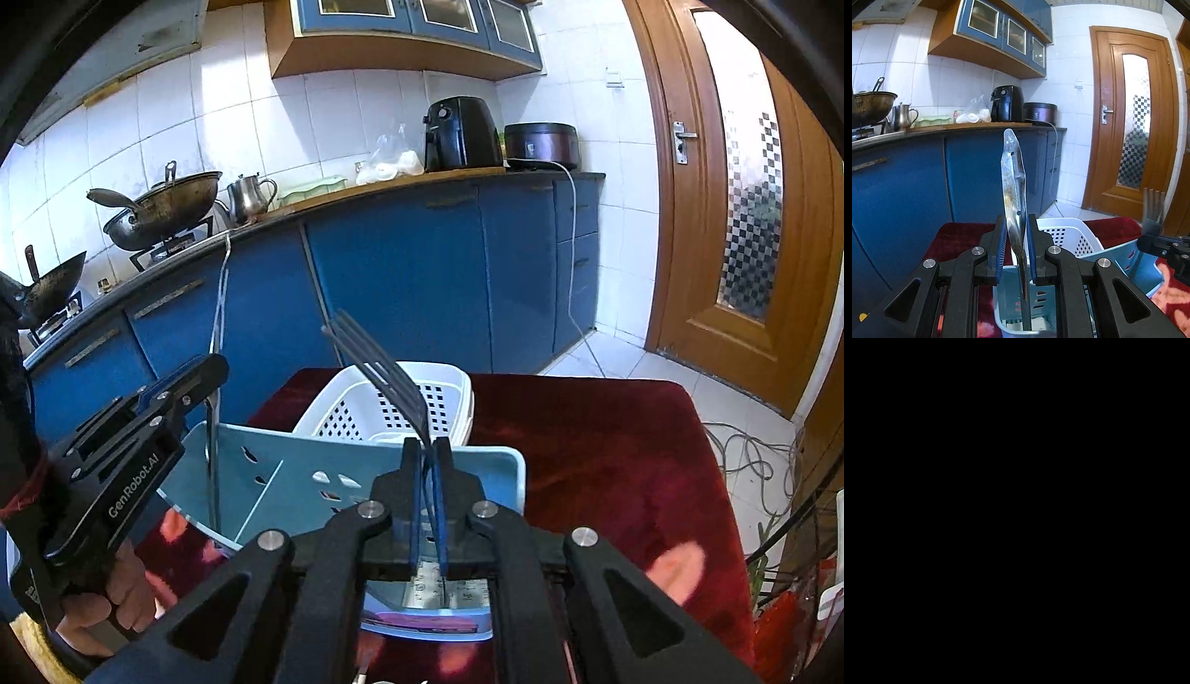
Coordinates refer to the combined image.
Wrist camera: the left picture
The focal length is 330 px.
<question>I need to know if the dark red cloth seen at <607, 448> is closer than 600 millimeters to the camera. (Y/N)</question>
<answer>Y</answer>
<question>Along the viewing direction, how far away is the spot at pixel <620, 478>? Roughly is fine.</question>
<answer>about 236 millimeters</answer>
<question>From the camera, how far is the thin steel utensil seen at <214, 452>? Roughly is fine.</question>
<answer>about 168 millimeters</answer>
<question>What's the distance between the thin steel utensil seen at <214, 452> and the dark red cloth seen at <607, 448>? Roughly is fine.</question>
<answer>about 326 millimeters</answer>
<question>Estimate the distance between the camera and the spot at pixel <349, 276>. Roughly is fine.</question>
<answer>about 643 millimeters</answer>
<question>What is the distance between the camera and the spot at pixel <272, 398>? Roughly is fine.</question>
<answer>about 439 millimeters</answer>
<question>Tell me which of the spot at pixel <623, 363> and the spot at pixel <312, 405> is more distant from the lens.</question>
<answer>the spot at pixel <623, 363></answer>
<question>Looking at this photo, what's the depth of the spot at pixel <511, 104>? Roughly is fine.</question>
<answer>about 1168 millimeters</answer>
